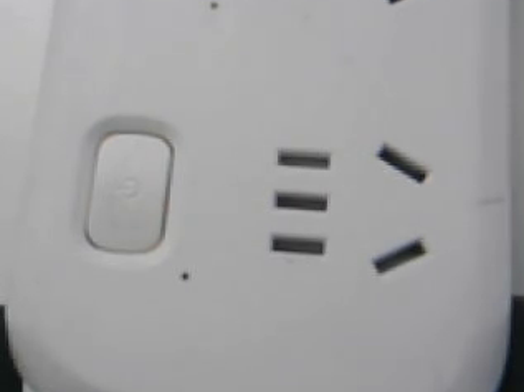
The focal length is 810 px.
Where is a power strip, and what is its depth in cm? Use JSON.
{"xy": [263, 234], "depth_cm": 10.4}
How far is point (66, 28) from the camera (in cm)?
11.4
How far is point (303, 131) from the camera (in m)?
0.108
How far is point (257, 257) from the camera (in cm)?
10.4
